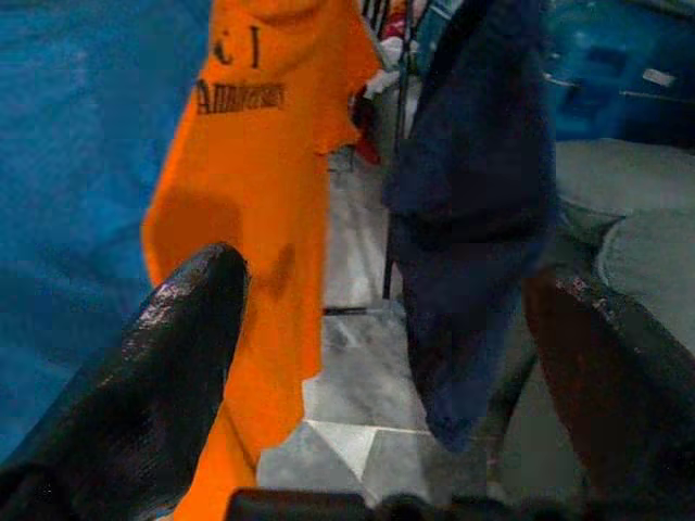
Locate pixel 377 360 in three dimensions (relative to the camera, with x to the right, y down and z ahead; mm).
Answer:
(66, 234, 979)

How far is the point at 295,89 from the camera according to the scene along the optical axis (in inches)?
13.03

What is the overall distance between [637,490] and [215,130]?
27.0cm

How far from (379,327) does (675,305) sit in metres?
0.695

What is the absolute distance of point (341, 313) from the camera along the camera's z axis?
1.055 meters

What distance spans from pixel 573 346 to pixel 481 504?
4.2 centimetres

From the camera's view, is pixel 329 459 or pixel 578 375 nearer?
pixel 578 375

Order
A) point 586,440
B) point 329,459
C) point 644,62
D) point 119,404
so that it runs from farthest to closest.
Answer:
1. point 329,459
2. point 644,62
3. point 586,440
4. point 119,404

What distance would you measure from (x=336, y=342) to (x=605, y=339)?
37.39 inches

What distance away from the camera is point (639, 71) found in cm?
61.6

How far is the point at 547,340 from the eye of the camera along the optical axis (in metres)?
0.096

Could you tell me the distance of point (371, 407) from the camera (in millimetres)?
893

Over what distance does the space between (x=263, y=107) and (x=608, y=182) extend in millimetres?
434

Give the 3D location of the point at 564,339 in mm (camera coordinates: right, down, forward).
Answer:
(43, 17, 88)

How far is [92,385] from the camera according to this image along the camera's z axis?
5.9cm

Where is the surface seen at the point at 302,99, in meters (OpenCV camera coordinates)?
(-0.035, -0.122, 0.345)

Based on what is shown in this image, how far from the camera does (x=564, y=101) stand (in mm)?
634

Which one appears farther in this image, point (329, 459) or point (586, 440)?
point (329, 459)

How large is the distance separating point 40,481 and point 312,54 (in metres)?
0.330

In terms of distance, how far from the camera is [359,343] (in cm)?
100.9

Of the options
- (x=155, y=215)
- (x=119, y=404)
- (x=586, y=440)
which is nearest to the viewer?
(x=119, y=404)

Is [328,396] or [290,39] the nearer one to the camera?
[290,39]

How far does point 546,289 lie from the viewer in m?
0.092
